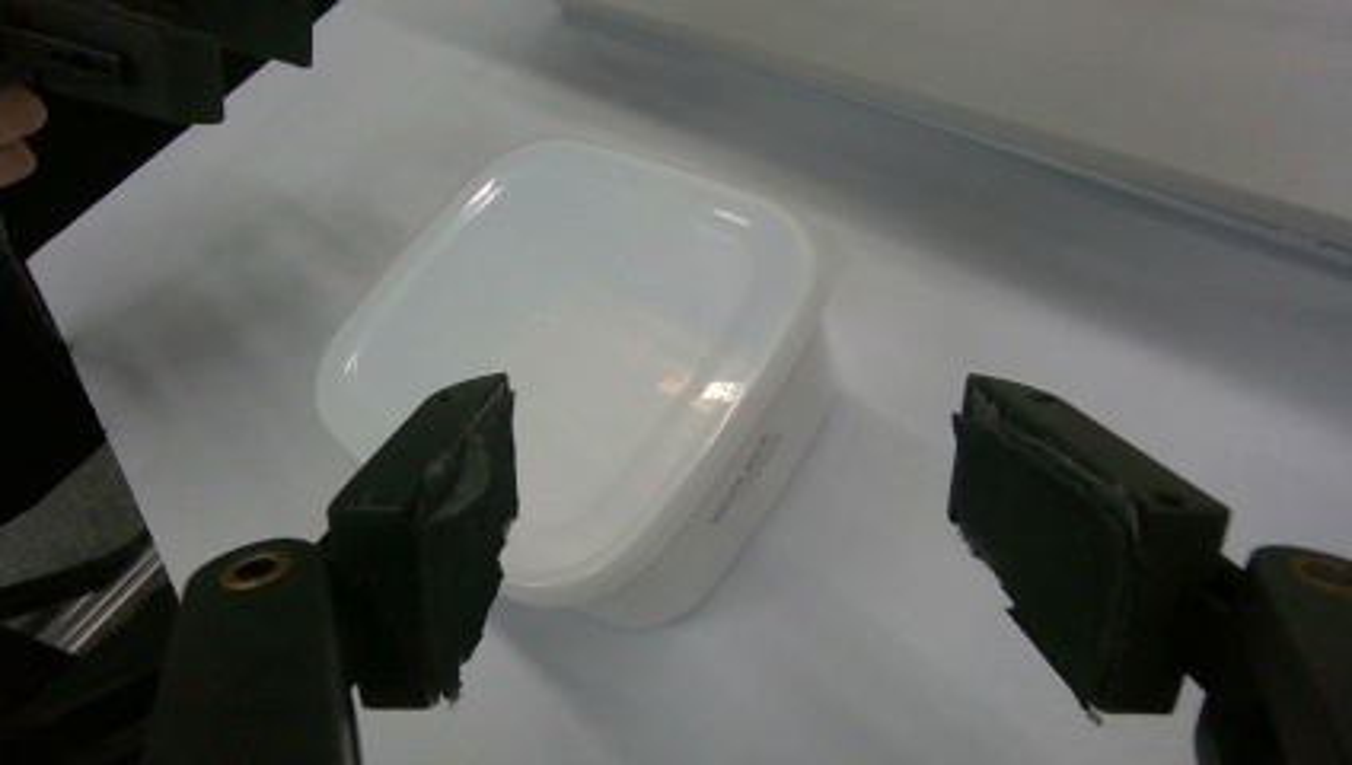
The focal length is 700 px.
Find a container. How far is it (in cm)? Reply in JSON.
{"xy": [575, 349], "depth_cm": 17.4}
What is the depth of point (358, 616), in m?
0.07
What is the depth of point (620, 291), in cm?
17.8
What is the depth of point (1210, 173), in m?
0.20
